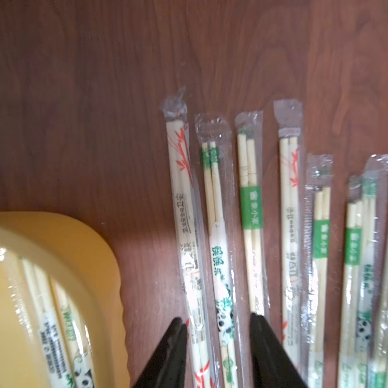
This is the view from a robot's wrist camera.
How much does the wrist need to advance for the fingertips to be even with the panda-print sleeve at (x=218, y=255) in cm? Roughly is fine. 6
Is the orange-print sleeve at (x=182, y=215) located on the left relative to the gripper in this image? yes
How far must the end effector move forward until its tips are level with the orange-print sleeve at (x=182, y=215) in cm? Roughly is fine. 6
